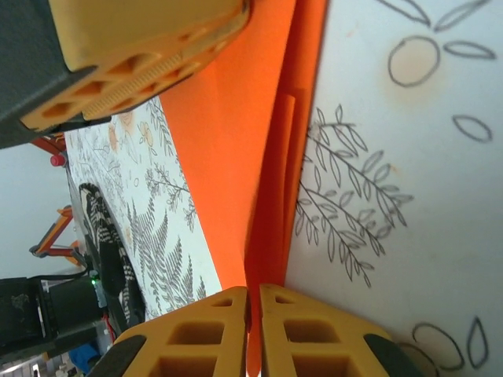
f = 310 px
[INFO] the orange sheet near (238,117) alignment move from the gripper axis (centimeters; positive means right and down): (-0.5, -5.1)
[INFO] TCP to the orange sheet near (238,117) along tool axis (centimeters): 2.0
